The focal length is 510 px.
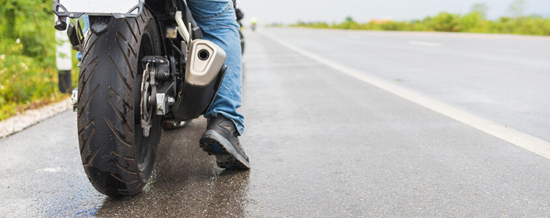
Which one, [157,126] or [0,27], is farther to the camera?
[0,27]

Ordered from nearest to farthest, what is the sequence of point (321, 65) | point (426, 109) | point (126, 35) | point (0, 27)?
point (126, 35)
point (426, 109)
point (0, 27)
point (321, 65)

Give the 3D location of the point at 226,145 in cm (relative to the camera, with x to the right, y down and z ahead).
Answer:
(-23, 18, 247)

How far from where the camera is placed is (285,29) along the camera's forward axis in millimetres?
58056

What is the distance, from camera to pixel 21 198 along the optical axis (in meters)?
2.26

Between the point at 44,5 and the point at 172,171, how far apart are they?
4.31 m

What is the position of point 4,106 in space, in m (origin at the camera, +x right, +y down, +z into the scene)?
(-2.30, -0.02, 4.32)

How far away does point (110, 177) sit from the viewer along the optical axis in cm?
201

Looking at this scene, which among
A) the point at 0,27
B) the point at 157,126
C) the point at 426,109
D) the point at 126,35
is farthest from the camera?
the point at 0,27

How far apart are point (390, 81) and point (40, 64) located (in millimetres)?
4212

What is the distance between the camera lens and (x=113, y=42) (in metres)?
1.90

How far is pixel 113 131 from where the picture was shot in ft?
6.17

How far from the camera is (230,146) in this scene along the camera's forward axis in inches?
98.4

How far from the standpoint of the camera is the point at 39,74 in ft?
17.8

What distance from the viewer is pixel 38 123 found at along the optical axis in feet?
13.0

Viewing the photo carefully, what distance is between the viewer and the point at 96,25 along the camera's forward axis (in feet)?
6.08

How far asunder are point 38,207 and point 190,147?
1162 mm

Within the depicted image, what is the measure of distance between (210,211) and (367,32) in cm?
3690

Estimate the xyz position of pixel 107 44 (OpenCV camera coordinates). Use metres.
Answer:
(-0.63, -0.24, 1.90)

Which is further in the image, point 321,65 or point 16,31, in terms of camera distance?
point 321,65

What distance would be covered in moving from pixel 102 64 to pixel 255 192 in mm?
887

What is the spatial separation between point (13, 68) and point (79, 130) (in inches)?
148

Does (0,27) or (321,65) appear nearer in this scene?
(0,27)
